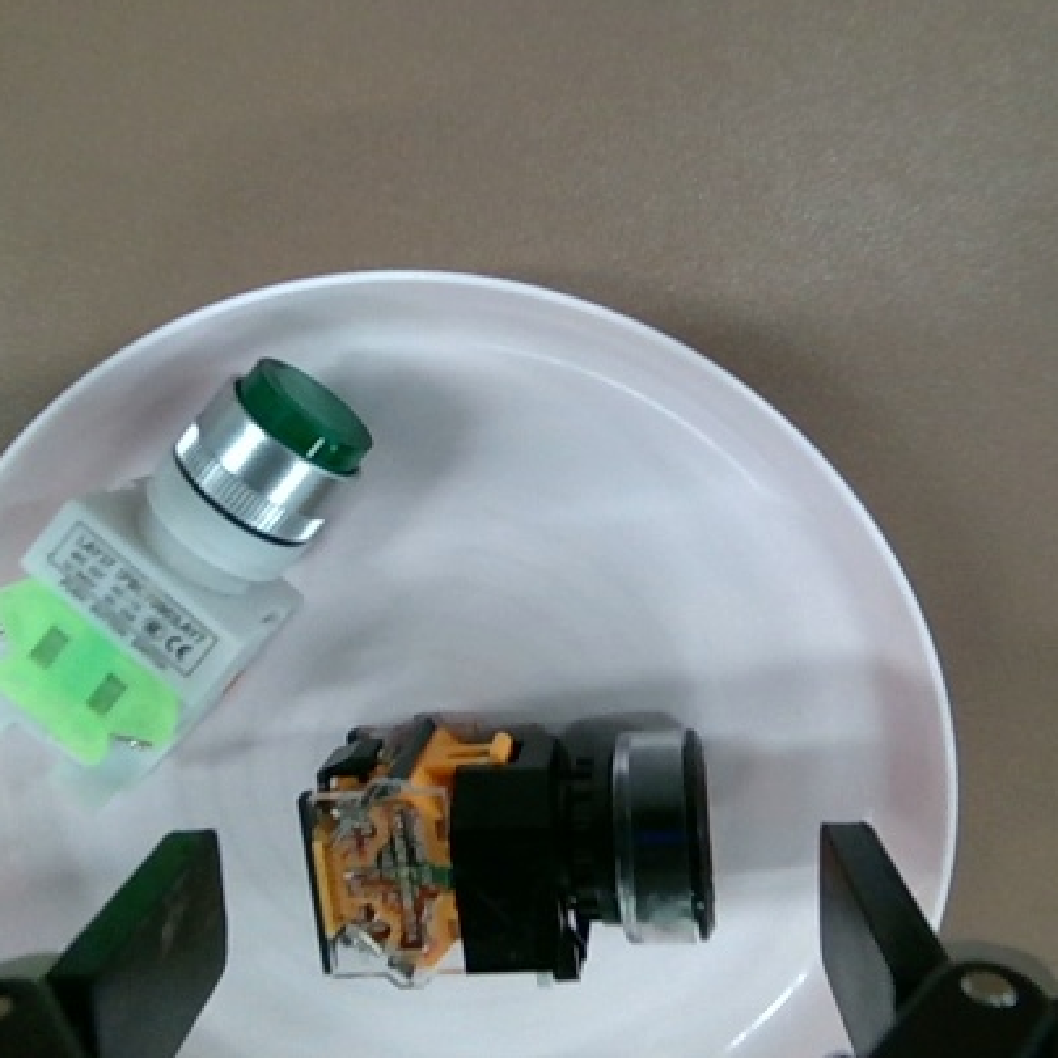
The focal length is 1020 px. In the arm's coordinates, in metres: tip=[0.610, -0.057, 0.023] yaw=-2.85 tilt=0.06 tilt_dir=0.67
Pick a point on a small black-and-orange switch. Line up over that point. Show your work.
Small black-and-orange switch: pixel (509, 849)
Where the gripper would land: (520, 844)
Error right in the picture ≈ -0.001 m
Error up in the picture ≈ -0.001 m
Picture right, in the arm's axes = (cos(yaw), sin(yaw)) = (cos(-2.85), sin(-2.85)) = (-0.958, -0.287)
Picture up, in the arm's axes = (-sin(yaw), cos(yaw)) = (0.287, -0.958)
Move = error right × picture right + error up × picture up = -0.001 × (-0.958, -0.287) + (-0.001) × (0.287, -0.958) = (0.001, 0.001) m
Goal = tip + move = (0.610, -0.057) + (0.001, 0.001) = (0.611, -0.056) m
Length of the move = √(0.001² + 0.001²) = 0.001 m
Lined up already (within 0.02 m)? 0.001 < 0.02, so yes
